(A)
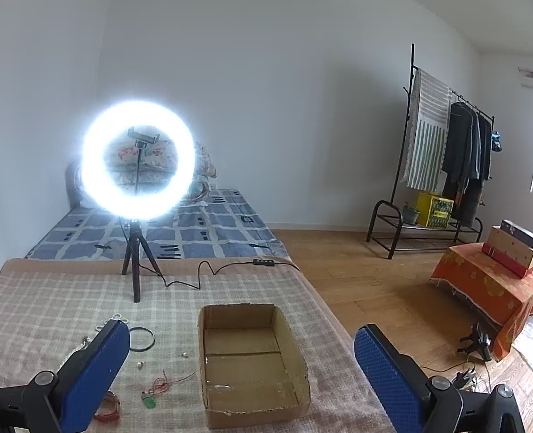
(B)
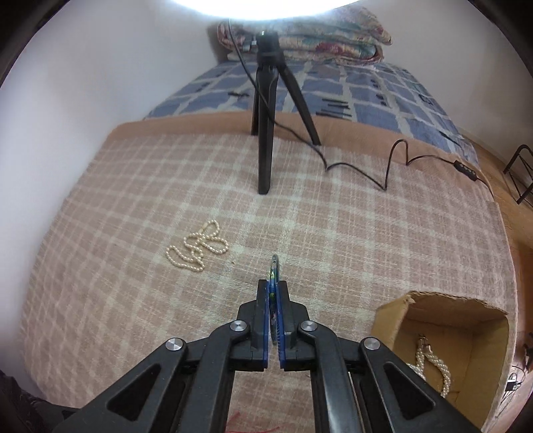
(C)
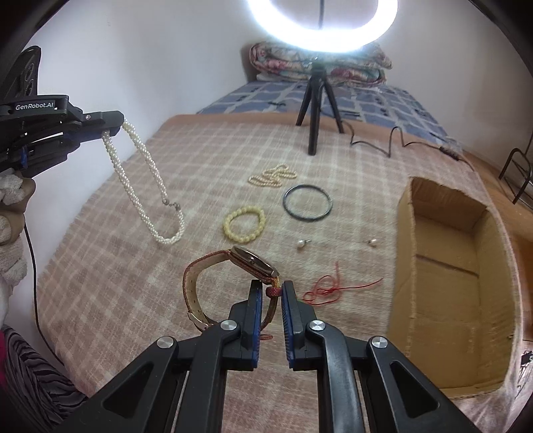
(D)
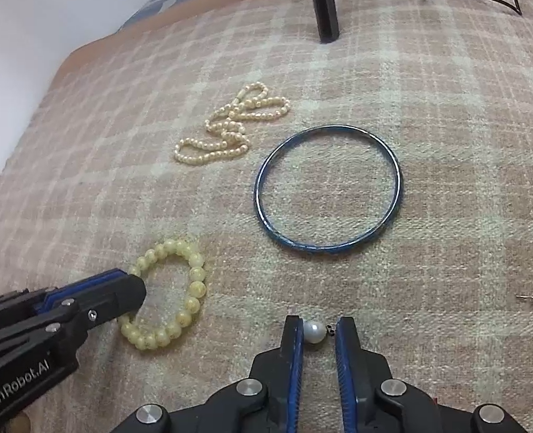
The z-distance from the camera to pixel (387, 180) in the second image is 0.26 metres.
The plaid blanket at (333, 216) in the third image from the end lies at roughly 0.23 metres from the camera.
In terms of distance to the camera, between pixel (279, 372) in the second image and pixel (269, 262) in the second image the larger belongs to pixel (269, 262) in the second image.
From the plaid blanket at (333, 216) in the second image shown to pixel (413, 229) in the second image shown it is 0.11 metres.
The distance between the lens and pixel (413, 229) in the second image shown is 0.22 metres.
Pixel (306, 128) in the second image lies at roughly 0.27 metres from the camera.
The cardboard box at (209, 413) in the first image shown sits 0.30 metres from the camera.
